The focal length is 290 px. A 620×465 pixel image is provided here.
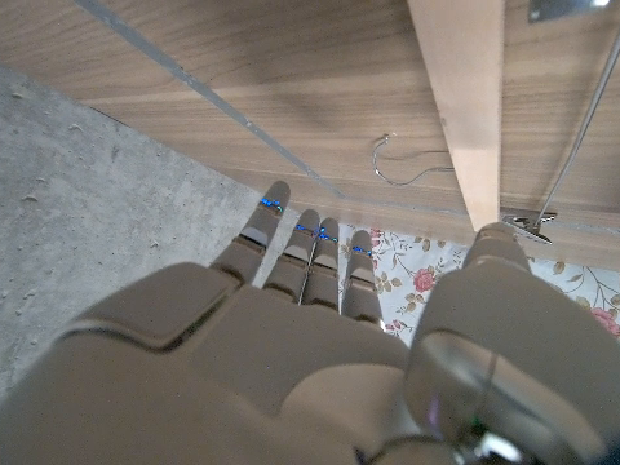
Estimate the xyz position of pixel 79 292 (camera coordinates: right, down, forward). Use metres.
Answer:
(-0.285, 0.070, 0.385)

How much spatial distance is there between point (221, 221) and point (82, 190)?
0.21 metres

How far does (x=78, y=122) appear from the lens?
36.5 centimetres

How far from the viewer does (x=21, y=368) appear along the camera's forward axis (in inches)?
13.79

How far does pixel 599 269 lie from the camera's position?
46.2 centimetres

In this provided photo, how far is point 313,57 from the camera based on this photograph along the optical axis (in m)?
0.16

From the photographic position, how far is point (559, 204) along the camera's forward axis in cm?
25.4

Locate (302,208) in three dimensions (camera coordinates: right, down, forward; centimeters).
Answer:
(-1.4, -5.2, 69.3)

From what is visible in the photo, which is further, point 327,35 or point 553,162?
point 553,162

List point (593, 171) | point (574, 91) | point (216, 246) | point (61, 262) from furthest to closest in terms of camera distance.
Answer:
1. point (216, 246)
2. point (61, 262)
3. point (593, 171)
4. point (574, 91)

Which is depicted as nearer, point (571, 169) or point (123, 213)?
point (571, 169)

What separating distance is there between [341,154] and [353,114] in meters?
0.08

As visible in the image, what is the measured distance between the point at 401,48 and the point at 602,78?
83 millimetres

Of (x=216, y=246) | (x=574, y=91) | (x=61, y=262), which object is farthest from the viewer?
(x=216, y=246)

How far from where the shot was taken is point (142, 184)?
0.43m

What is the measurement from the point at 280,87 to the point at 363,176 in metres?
0.16

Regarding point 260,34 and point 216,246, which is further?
point 216,246

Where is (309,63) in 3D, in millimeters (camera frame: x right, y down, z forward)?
(0, -89, 167)

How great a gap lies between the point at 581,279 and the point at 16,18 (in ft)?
2.50

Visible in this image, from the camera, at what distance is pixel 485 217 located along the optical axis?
0.29 meters

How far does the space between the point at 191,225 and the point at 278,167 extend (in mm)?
202

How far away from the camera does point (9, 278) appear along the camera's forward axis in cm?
33.3

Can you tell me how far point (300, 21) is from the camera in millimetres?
140
